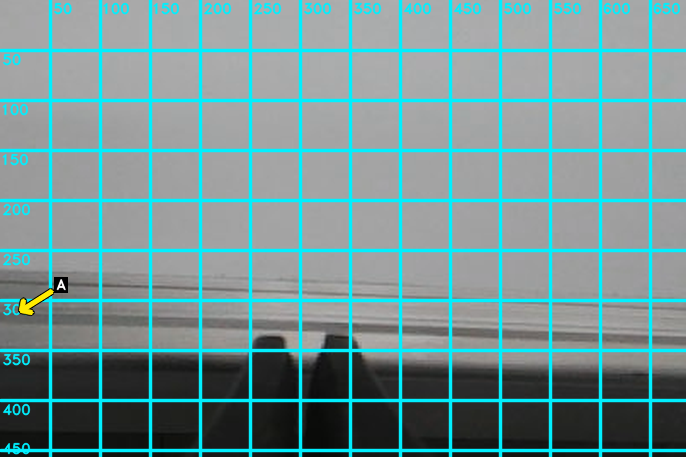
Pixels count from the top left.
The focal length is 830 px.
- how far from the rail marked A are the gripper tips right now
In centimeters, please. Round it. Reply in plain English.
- The separation between the fingertips and the rail marked A measures 8 cm.
